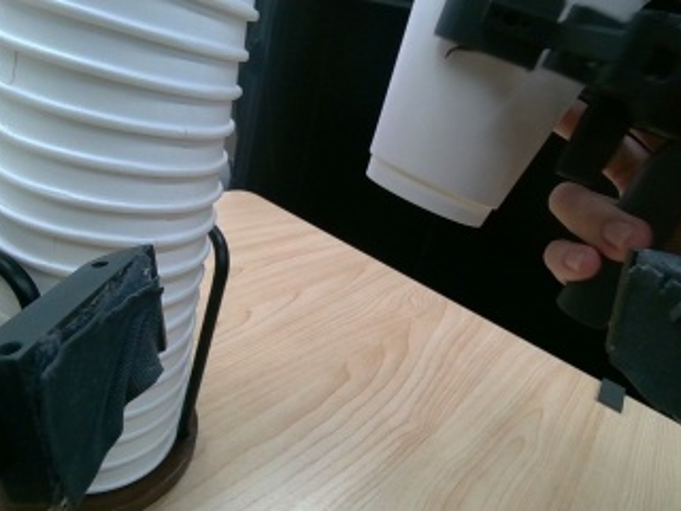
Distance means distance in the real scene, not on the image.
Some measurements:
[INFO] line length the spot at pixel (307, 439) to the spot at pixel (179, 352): 11.5 centimeters
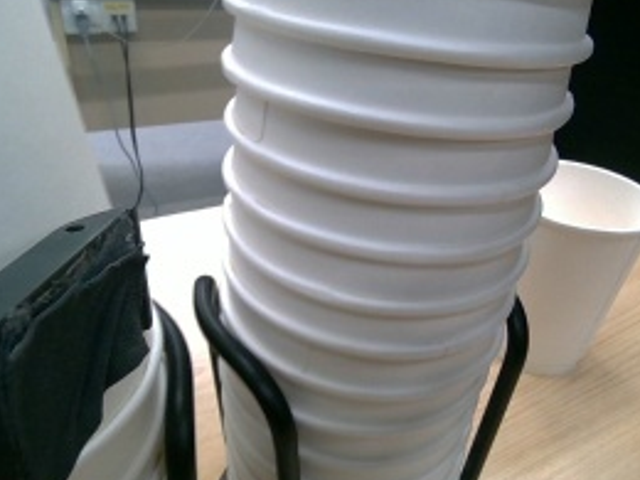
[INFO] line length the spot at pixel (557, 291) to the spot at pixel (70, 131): 25.2 centimeters
